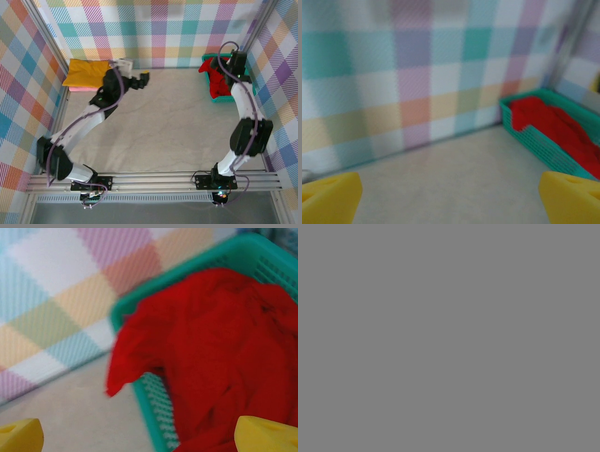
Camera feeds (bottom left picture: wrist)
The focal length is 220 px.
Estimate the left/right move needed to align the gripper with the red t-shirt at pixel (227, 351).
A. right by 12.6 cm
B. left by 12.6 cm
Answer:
A.
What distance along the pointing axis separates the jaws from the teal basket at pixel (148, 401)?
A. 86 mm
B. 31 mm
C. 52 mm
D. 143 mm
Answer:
D.
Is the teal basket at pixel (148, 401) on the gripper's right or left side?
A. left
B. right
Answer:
B.
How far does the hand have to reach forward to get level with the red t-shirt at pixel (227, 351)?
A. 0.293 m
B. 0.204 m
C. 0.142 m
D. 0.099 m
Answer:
B.
